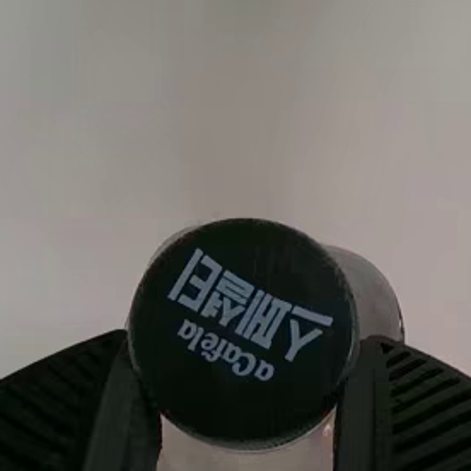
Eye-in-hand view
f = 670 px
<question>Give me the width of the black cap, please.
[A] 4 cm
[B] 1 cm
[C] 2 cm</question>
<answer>A</answer>
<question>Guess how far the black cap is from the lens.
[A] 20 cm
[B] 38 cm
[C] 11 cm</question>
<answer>C</answer>
